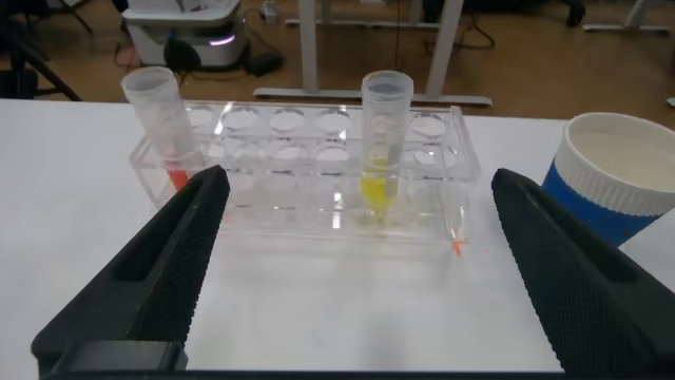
Q: How wide is the yellow tube at pixel (384, 137) from the gripper's point of view? Roughly is fine.
A: 1 inch.
Q: depth of the yellow tube at pixel (384, 137)
A: 12 inches
B: 26 inches
C: 8 inches
D: 18 inches
A: C
